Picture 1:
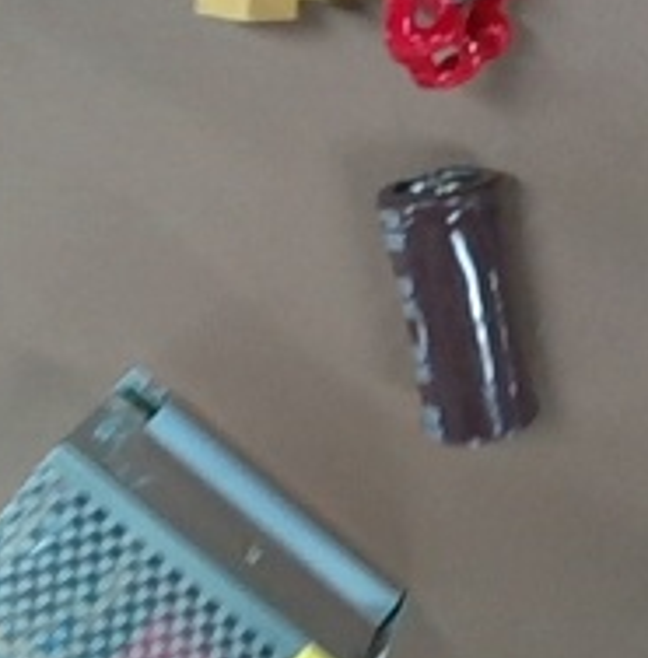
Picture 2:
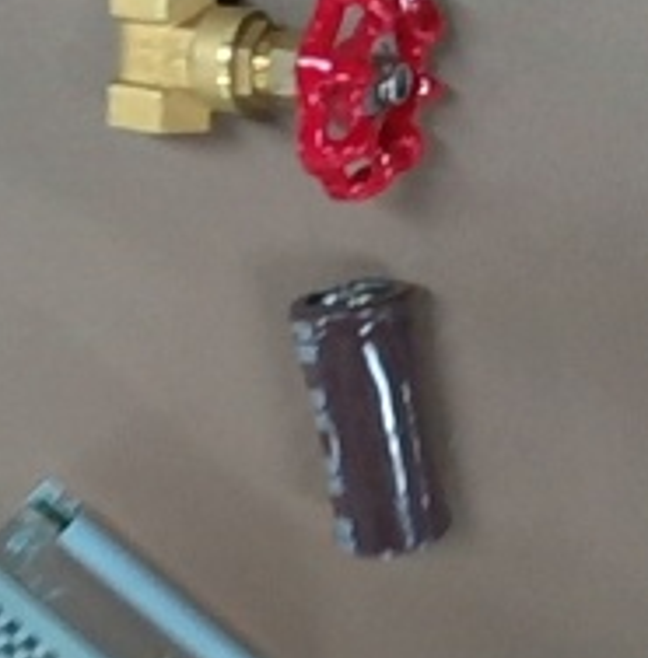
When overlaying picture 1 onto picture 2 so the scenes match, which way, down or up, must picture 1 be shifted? Down
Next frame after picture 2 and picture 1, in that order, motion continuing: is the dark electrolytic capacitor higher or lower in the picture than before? Higher
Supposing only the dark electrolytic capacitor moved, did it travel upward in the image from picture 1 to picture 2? No
